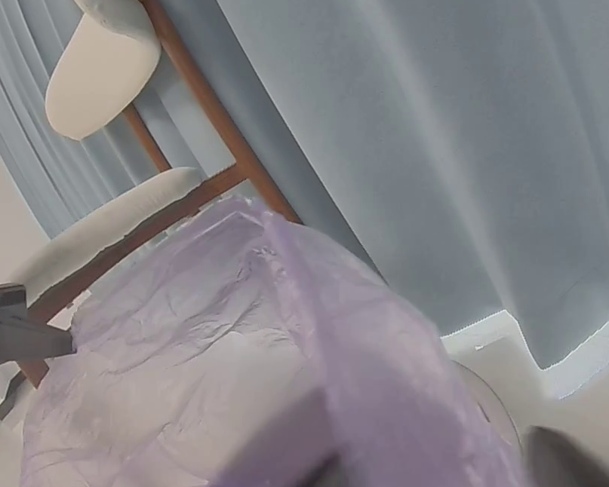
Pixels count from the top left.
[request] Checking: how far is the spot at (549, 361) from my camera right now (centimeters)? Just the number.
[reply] 38
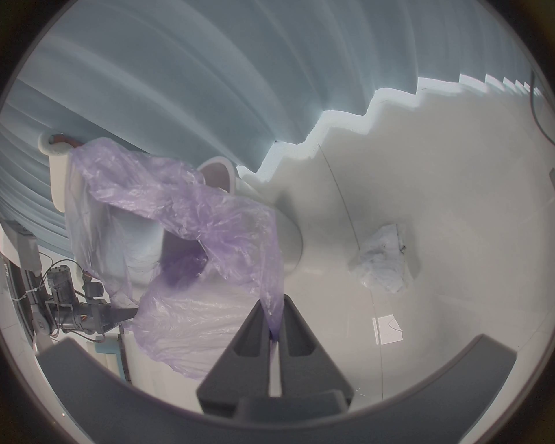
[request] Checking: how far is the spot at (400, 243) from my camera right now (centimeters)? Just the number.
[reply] 21
